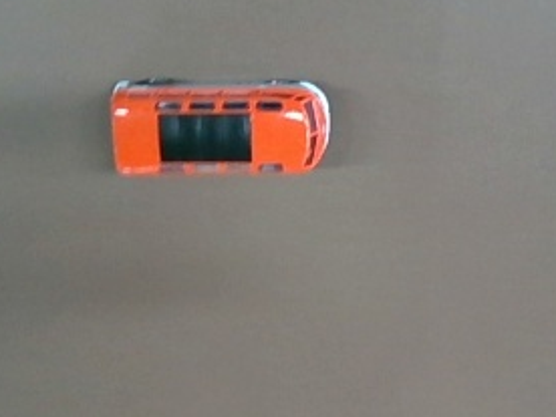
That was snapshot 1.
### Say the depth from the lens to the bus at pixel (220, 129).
0.425m

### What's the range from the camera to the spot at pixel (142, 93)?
0.436m

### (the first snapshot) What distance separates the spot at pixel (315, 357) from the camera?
0.519m

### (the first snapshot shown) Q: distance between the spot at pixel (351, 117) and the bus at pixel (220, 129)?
0.091m

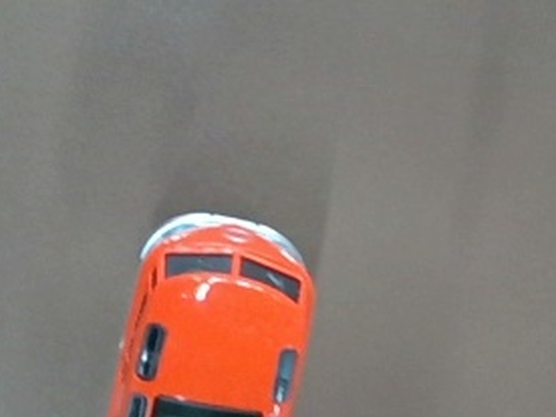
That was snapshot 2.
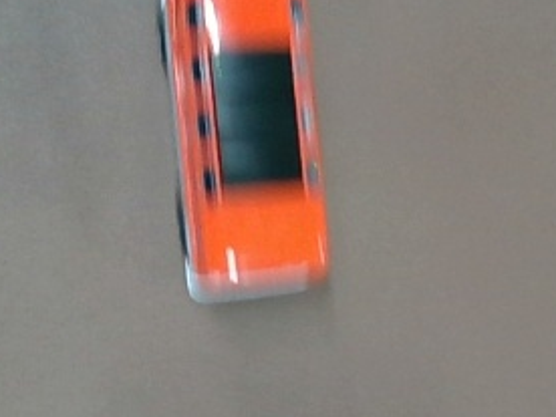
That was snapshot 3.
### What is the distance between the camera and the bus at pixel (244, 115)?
0.260m

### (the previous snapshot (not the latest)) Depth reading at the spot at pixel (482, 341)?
0.256m

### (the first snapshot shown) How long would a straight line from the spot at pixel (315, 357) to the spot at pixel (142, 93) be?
0.209m

